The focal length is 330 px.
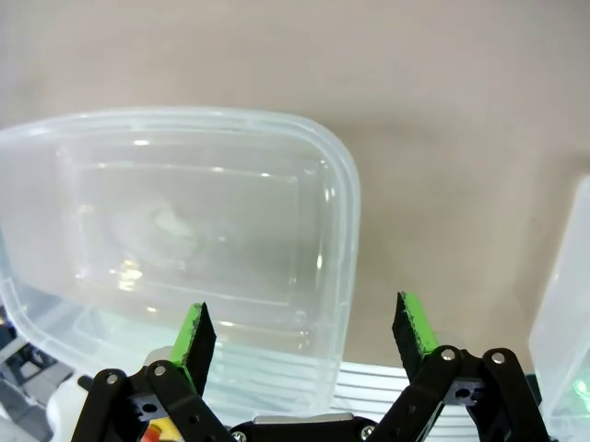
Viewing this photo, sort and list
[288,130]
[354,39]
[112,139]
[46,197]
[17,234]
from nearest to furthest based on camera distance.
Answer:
[354,39] → [288,130] → [112,139] → [46,197] → [17,234]

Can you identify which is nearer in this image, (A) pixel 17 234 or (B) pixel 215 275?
(B) pixel 215 275

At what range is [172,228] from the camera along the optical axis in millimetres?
283

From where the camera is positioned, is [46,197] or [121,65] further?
[46,197]

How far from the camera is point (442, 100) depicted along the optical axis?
0.671ft

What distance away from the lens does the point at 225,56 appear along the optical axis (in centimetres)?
22.5

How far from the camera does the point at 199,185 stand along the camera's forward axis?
0.865 ft

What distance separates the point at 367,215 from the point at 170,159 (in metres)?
0.165

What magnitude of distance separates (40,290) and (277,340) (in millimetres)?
351

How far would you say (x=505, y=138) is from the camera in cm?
20.1

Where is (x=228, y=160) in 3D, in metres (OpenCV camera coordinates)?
(-0.052, -0.052, 0.251)

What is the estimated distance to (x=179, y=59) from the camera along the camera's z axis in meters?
0.232

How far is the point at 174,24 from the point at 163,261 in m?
0.210

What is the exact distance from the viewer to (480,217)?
22.4 centimetres

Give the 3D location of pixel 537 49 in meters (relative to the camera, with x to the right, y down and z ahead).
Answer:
(0.176, -0.130, 0.172)

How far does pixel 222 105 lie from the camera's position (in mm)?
238

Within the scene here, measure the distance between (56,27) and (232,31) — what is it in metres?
0.216

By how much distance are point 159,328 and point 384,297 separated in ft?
0.769

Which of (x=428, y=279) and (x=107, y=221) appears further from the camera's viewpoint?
(x=107, y=221)

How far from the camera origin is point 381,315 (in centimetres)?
26.8

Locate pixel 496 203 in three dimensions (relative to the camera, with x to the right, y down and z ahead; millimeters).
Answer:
(149, -18, 218)

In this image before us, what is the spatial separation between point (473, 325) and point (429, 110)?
7.17 inches

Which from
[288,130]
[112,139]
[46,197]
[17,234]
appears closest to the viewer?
[288,130]
